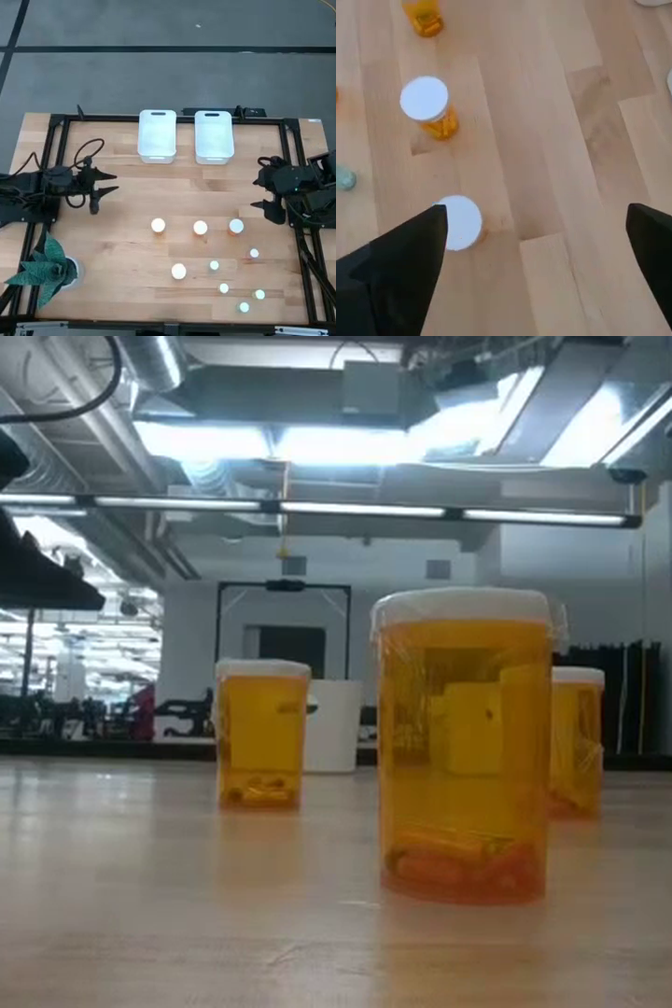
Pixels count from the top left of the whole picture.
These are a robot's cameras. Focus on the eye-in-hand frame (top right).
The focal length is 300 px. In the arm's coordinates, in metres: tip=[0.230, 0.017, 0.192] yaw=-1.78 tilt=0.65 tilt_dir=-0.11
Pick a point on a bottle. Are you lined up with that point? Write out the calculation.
Bottle: at (457, 222)
Going straight down, the gripper lands at: (533, 243)
Offset right in the image ≈ -0.062 m
Offset up in the image ≈ 0.014 m
Image right, in the arm's axes = (cos(yaw), sin(yaw)) = (cos(-1.78), sin(-1.78)) = (-0.208, -0.978)
Image up, in the arm's axes = (-sin(yaw), cos(yaw)) = (0.978, -0.208)
Move = offset right × image right + offset up × image up = -0.062 × (-0.208, -0.978) + 0.014 × (0.978, -0.208) = (0.027, 0.058) m
Goal = tip + move = (0.230, 0.017) + (0.027, 0.058) = (0.257, 0.075) m
Distance to move = √(0.027² + 0.058²) = 0.064 m
Lined up (within 0.02 m)? 0.064 ≥ 0.02, so no
